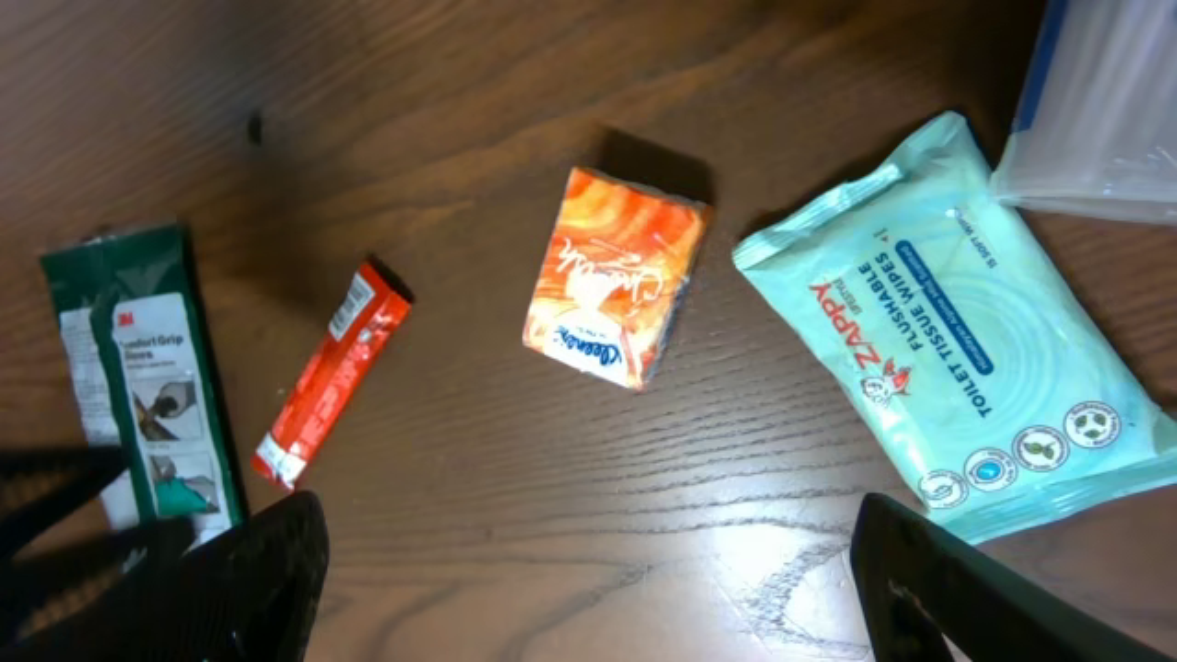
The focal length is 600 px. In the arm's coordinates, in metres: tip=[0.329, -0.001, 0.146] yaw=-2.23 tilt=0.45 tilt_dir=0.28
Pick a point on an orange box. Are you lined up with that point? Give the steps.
Orange box: pixel (628, 232)
Going straight down, the gripper lands at: (727, 355)
Offset right in the picture ≈ -0.034 m
Offset up in the picture ≈ 0.048 m
Picture right, in the arm's axes = (cos(yaw), sin(yaw)) = (cos(-2.23), sin(-2.23)) = (-0.612, -0.790)
Picture up, in the arm's axes = (-sin(yaw), cos(yaw)) = (0.790, -0.612)
Move = offset right * picture right + offset up * picture up = -0.034 * (-0.612, -0.790) + 0.048 * (0.790, -0.612) = (0.059, -0.003) m
Goal = tip + move = (0.329, -0.001) + (0.059, -0.003) = (0.388, -0.004) m
Length of the move = sqrt(0.059^2 + (-0.003)^2) = 0.059 m
Lined up (within 0.02 m)? 0.059 >= 0.02, so no
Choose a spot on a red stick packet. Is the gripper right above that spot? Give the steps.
Red stick packet: pixel (370, 315)
Going straight down, the gripper lands at: (727, 355)
Offset right in the picture ≈ -0.172 m
Offset up in the picture ≈ 0.008 m
Picture right, in the arm's axes = (cos(yaw), sin(yaw)) = (cos(-2.23), sin(-2.23)) = (-0.612, -0.790)
Picture up, in the arm's axes = (-sin(yaw), cos(yaw)) = (0.790, -0.612)
Move = offset right * picture right + offset up * picture up = -0.172 * (-0.612, -0.790) + 0.008 * (0.790, -0.612) = (0.112, 0.131) m
Goal = tip + move = (0.329, -0.001) + (0.112, 0.131) = (0.441, 0.130) m
Length of the move = sqrt(0.112^2 + 0.131^2) = 0.172 m
Lined up (within 0.02 m)? 0.172 >= 0.02, so no
